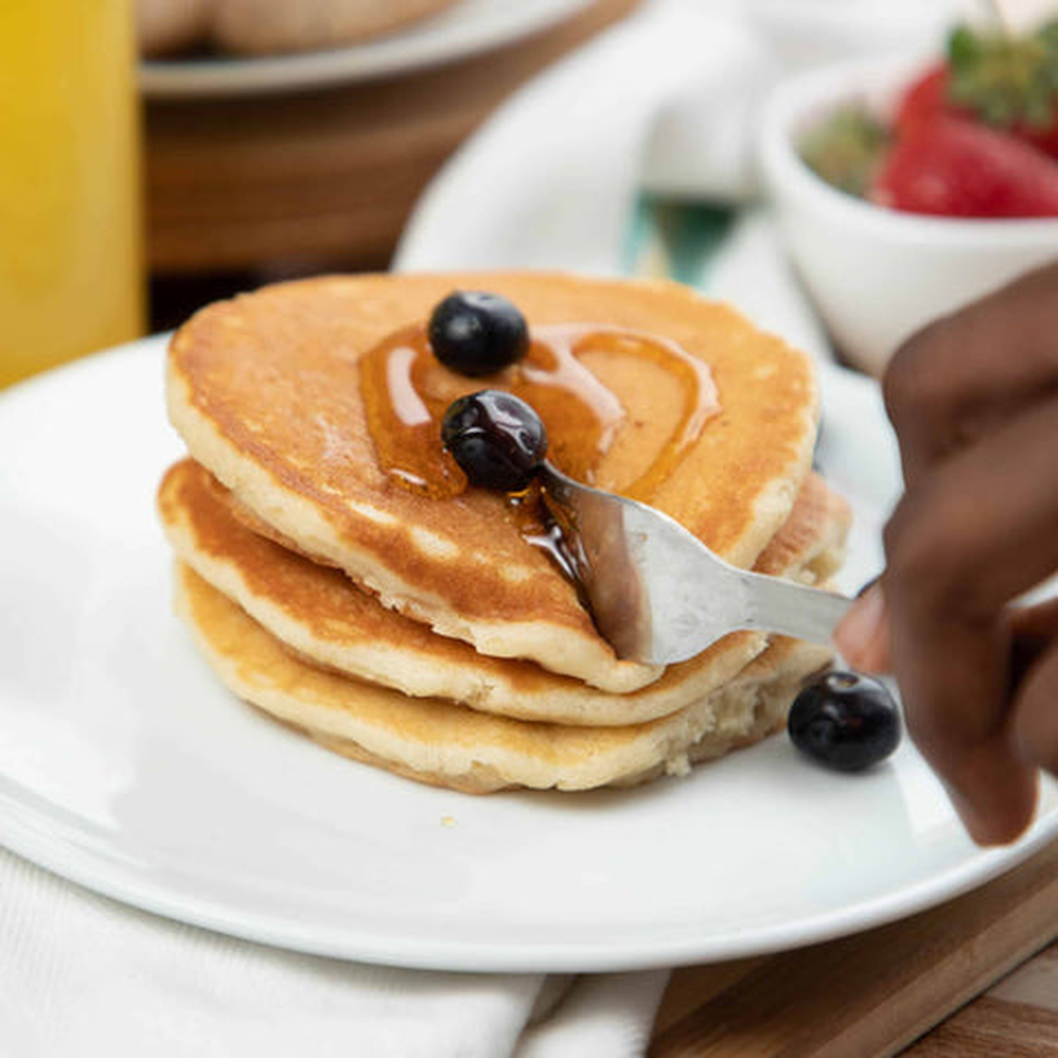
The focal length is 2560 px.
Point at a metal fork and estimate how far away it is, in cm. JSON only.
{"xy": [671, 580], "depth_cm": 38.7}
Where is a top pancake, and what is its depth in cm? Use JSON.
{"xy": [472, 538], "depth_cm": 39.7}
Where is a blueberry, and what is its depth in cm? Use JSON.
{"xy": [845, 721], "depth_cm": 39.7}
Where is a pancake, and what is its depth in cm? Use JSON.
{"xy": [437, 660], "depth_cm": 39.3}
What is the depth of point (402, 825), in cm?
38.6
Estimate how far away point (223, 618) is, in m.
0.423
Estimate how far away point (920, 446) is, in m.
0.344
